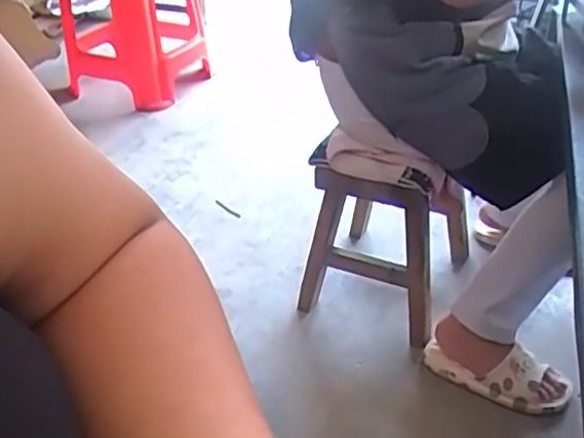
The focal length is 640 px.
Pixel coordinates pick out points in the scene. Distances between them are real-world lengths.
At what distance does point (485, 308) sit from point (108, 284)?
2.722ft

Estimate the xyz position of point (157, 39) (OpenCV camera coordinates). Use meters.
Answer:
(-0.392, -0.524, 1.893)

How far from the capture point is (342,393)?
1.086m

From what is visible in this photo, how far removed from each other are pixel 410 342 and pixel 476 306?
0.487 feet

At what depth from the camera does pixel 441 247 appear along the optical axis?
135.5cm

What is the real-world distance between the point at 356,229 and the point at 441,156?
391 millimetres

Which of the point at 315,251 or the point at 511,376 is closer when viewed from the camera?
the point at 511,376

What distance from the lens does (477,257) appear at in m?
1.382

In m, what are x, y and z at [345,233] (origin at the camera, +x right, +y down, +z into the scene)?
(0.114, 0.031, 1.365)

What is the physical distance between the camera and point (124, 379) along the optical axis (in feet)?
0.892

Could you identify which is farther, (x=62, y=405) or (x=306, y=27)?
(x=306, y=27)

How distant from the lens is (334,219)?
1120 mm

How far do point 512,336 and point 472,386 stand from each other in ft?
0.347

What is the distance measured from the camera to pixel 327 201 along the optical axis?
41.40 inches

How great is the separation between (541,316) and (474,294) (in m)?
0.254

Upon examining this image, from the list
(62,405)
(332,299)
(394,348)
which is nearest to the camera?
(62,405)

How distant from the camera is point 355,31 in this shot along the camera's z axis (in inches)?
33.82

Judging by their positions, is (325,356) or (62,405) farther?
(325,356)

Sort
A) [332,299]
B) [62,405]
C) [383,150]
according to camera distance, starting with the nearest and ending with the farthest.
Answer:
[62,405] → [383,150] → [332,299]

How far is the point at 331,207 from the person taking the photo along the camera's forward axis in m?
1.065

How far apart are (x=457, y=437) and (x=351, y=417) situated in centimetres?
18.0

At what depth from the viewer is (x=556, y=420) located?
99.2 cm

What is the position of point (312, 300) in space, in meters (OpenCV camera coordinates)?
(0.038, 0.151, 1.185)
